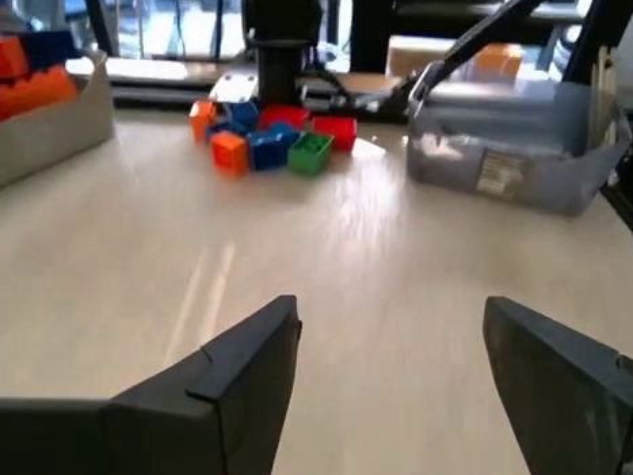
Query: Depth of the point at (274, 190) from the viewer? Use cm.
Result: approximately 42.2 centimetres
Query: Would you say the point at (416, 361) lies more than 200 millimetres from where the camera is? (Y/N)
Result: Y
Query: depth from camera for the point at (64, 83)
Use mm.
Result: approximately 428 millimetres
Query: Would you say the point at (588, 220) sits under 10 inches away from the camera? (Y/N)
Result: N
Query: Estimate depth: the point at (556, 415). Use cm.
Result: approximately 7.1 centimetres
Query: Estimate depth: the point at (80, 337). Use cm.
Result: approximately 28.8 centimetres
